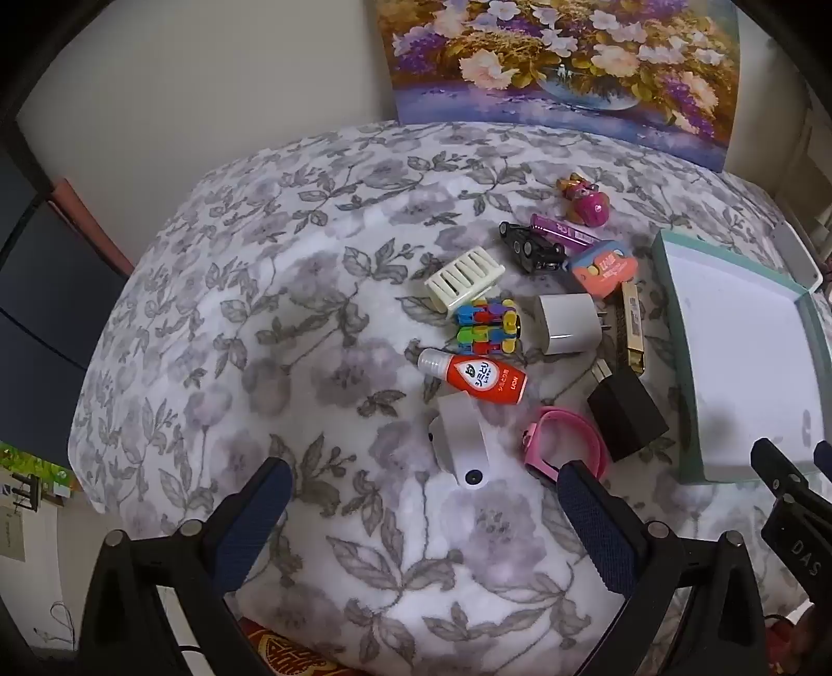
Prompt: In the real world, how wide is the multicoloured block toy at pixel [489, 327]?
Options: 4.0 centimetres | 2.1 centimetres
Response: 4.0 centimetres

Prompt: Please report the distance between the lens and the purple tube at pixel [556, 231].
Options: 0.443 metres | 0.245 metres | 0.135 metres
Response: 0.245 metres

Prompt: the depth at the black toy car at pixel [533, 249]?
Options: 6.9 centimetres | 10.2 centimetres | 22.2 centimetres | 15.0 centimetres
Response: 22.2 centimetres

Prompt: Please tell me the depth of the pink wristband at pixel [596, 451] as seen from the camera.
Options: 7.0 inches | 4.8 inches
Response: 7.0 inches

